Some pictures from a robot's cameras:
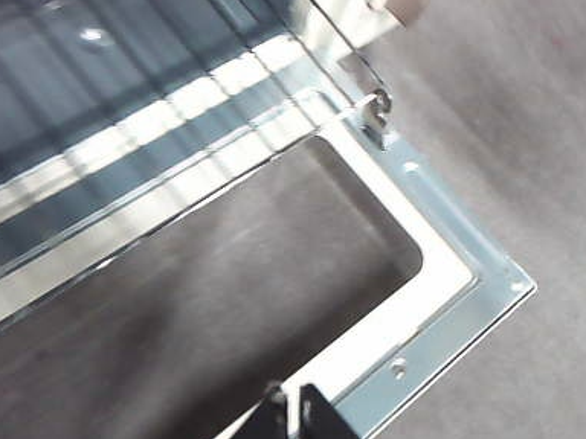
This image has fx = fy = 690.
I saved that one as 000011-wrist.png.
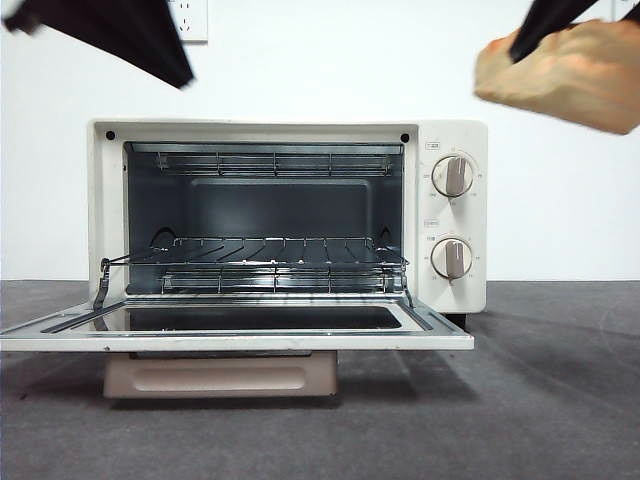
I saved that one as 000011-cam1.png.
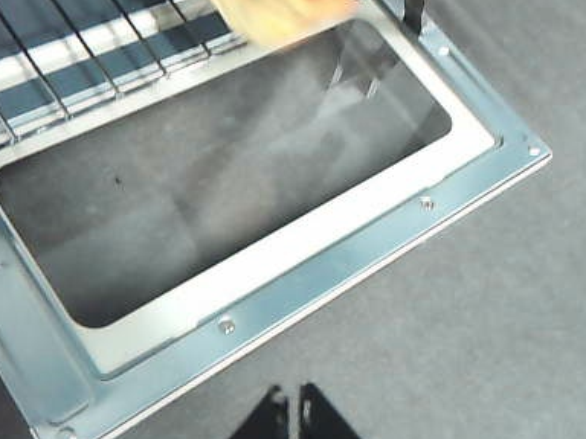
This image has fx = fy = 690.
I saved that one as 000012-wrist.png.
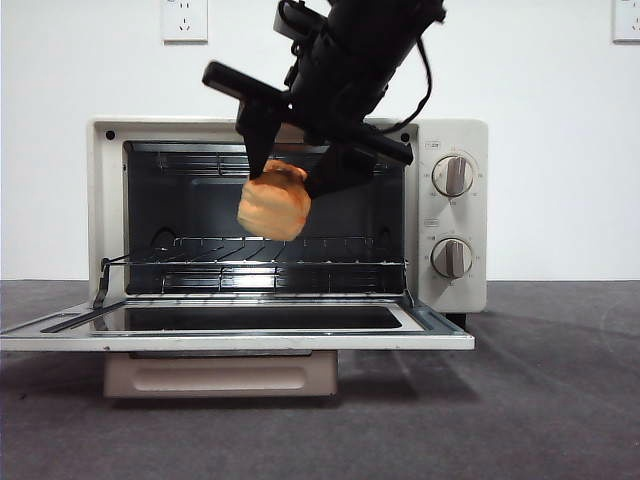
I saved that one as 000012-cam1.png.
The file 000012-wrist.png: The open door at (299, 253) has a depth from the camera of 31.9 centimeters.
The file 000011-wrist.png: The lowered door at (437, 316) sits 31.8 centimeters from the camera.
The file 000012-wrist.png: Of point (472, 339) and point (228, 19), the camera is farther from point (472, 339).
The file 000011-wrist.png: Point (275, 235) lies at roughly 36.0 centimeters from the camera.
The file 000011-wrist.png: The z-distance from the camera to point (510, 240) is 39.2 centimeters.
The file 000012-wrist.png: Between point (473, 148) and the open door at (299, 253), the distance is 12.0 centimeters.
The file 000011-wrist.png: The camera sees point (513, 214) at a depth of 40.0 centimeters.
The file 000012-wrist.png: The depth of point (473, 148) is 37.1 centimeters.
